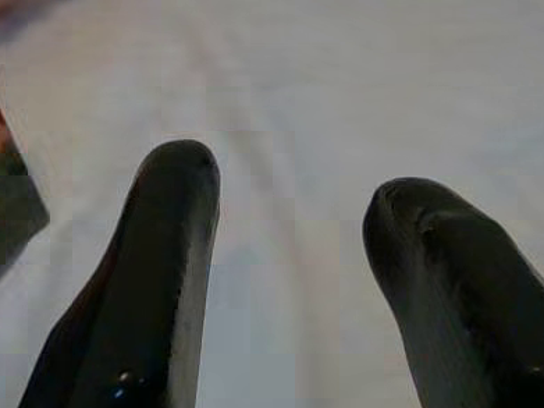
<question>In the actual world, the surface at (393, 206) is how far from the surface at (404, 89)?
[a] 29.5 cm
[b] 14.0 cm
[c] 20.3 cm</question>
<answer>a</answer>
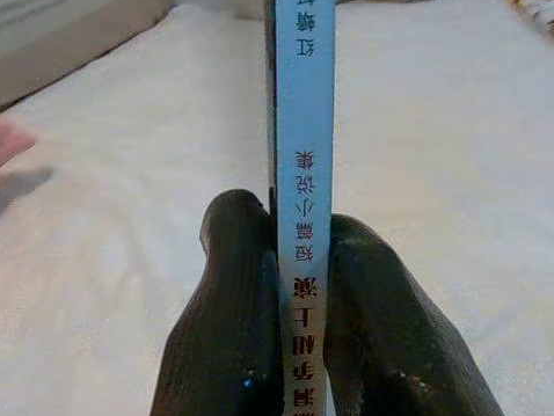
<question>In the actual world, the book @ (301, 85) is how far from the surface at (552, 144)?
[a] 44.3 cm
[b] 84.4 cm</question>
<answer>a</answer>
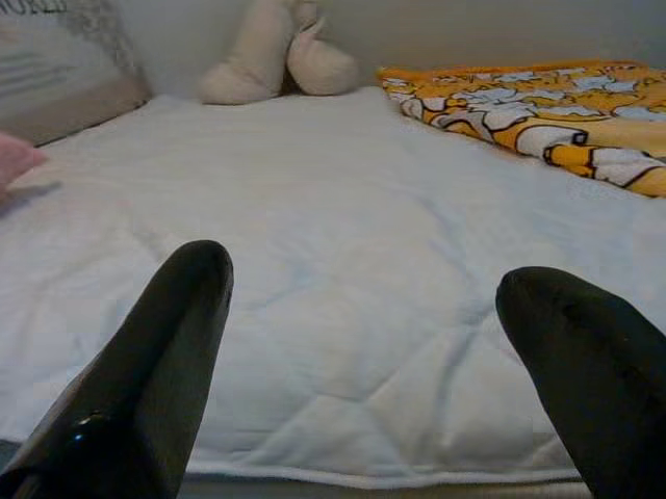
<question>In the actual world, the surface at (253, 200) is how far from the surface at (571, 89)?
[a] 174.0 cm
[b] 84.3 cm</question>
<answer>b</answer>
